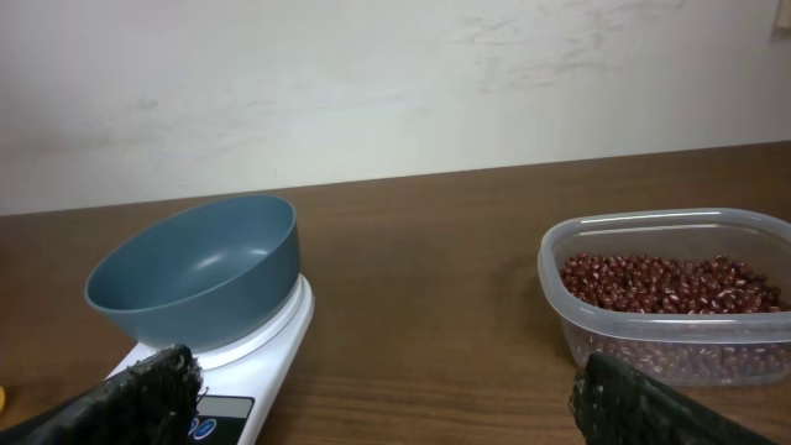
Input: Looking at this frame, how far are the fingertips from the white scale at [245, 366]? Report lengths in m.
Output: 0.256 metres
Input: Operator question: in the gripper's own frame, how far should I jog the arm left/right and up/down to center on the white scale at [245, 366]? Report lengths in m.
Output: 0.115 metres to the left, 0.160 metres down
